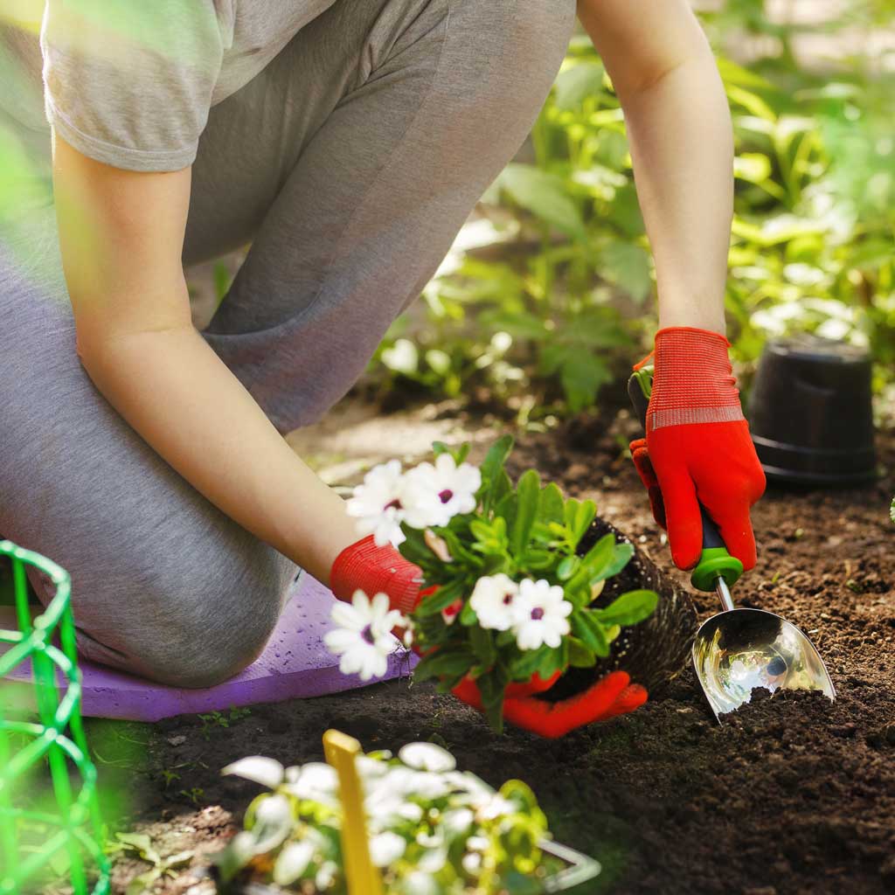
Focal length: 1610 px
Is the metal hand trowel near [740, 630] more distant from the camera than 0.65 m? yes
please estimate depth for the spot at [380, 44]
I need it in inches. approximately 52.7 in
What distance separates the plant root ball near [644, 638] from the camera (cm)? approximately 114.5 cm
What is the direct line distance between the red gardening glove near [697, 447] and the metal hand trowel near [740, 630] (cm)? approximately 15.1 cm
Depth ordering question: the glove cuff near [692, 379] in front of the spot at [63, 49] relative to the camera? no
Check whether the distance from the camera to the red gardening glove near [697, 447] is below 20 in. no
